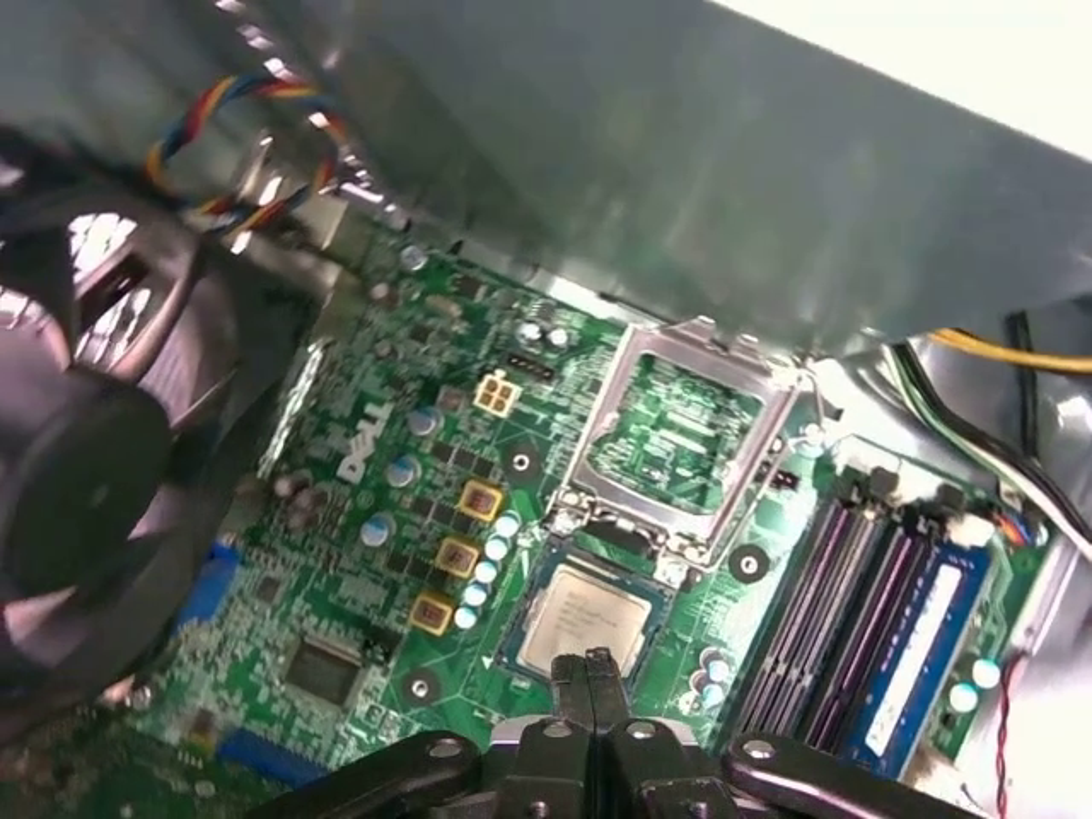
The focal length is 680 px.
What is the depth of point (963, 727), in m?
0.200
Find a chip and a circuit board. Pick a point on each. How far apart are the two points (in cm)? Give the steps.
Chip: pixel (480, 502), depth ≈ 19.7 cm
Circuit board: pixel (335, 652), depth ≈ 20.4 cm
Difference in the image plane ≈ 6.5 cm
Depth difference = 20.4 - 19.7 = 0.7 cm
Straight-line distance = √(difference in the image plane² + depth difference²) = √(6.5² + 0.7²) = 6.5 cm
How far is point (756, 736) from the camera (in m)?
0.104
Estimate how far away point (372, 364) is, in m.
0.207
